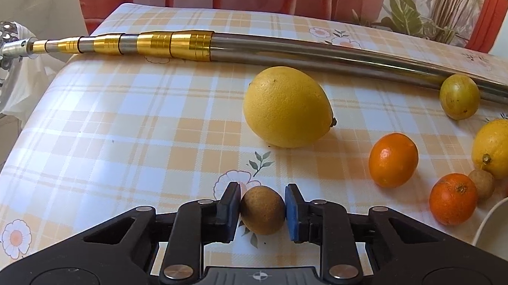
Which way does the tangerine seen at 394,156 travel if it's shoved outward, away from the photo's middle, right or left?
=> right
Which of the tangerine seen at 394,156 or the round yellow-green fruit seen at 287,110 sits with a smaller gap to the image's upper border?
=> the round yellow-green fruit
In an unmirrored copy of the camera image, which side of the tangerine seen at 394,156 would the round yellow-green fruit seen at 287,110 appear on: right or left?
=> left
